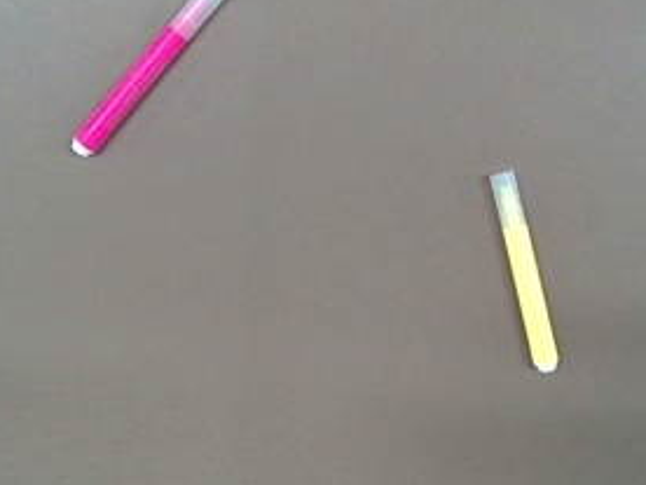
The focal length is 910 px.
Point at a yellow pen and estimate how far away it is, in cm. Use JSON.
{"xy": [520, 272], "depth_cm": 57.9}
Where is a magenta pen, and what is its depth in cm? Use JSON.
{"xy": [146, 71], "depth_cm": 56.0}
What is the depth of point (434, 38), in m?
0.565
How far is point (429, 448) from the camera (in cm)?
59.9
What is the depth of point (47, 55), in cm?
56.8
